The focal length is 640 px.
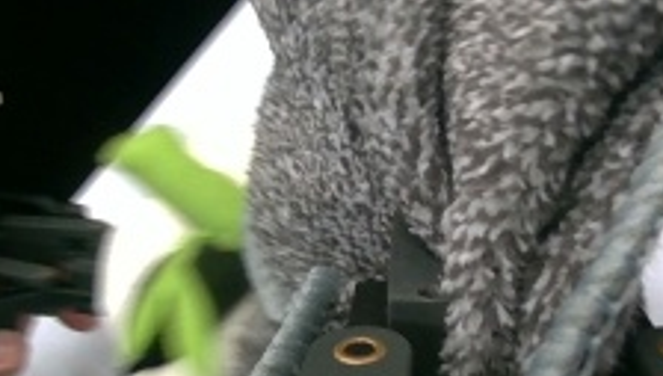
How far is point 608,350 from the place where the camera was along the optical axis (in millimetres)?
68

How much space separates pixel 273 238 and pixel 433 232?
48 mm

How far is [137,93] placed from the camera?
0.686 m

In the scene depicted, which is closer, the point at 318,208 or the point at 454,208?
the point at 454,208

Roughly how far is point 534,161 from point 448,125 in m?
0.014

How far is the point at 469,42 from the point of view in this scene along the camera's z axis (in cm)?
8.0

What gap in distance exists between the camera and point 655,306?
0.219 meters

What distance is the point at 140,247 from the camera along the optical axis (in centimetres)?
45.9

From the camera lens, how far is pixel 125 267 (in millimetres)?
455

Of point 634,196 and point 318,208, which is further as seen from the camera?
point 318,208

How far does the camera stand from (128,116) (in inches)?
26.87

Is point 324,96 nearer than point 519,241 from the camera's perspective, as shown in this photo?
No

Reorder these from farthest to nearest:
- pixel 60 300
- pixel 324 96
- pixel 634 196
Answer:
pixel 60 300, pixel 324 96, pixel 634 196

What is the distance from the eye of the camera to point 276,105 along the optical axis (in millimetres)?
115

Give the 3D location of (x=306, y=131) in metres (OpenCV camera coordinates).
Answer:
(-0.004, -0.009, 0.107)

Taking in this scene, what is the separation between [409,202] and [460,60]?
21 mm

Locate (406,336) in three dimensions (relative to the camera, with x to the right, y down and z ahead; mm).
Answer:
(10, 18, 79)

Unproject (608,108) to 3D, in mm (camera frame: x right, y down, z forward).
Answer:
(34, -10, 74)

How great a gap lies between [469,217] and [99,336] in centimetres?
39.5

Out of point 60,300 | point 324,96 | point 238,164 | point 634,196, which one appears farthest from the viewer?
point 238,164

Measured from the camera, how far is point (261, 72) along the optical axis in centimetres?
50.1
